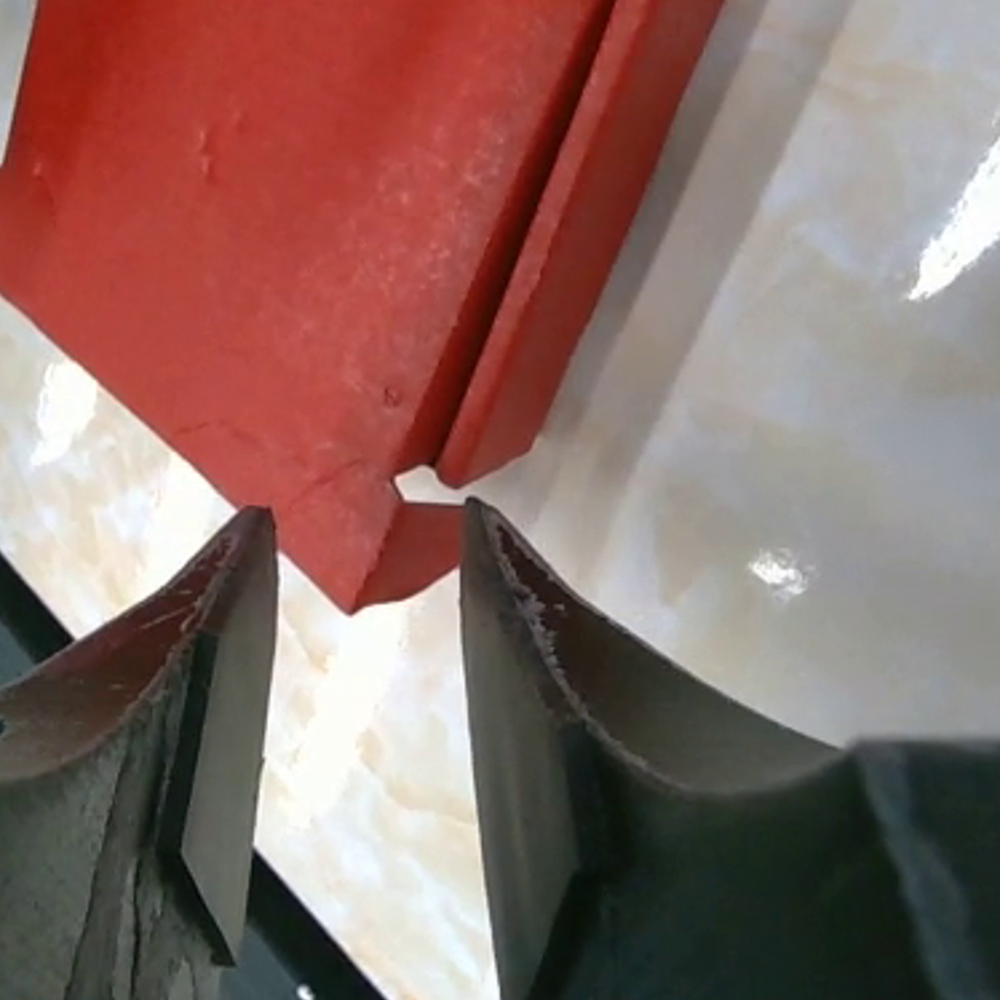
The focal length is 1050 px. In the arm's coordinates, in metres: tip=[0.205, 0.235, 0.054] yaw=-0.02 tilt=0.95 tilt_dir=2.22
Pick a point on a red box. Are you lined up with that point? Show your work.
Red box: pixel (346, 108)
Where the gripper would land if it went straight down: (486, 486)
Offset right in the image ≈ -0.015 m
Offset up in the image ≈ 0.060 m
Image right, in the arm's axes = (cos(yaw), sin(yaw)) = (cos(-0.02), sin(-0.02)) = (1.000, -0.020)
Image up, in the arm's axes = (-sin(yaw), cos(yaw)) = (0.020, 1.000)
Move = offset right * image right + offset up * image up = -0.015 * (1.000, -0.020) + 0.060 * (0.020, 1.000) = (-0.014, 0.060) m
Goal = tip + move = (0.205, 0.235) + (-0.014, 0.060) = (0.191, 0.295) m
Length of the move = sqrt((-0.014)^2 + 0.060^2) = 0.062 m
Lined up (within 0.02 m)? 0.062 >= 0.02, so no
